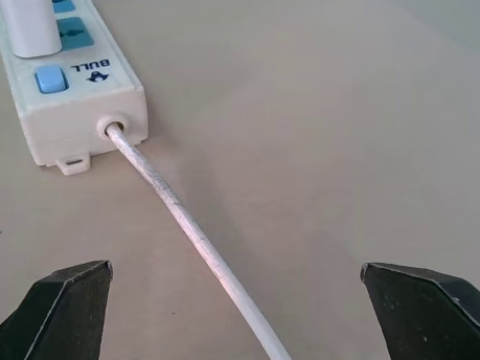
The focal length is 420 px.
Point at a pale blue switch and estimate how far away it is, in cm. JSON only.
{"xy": [50, 77], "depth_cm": 18.7}
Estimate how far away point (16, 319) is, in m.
0.07
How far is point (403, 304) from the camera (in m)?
0.09
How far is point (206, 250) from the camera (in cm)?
14.8
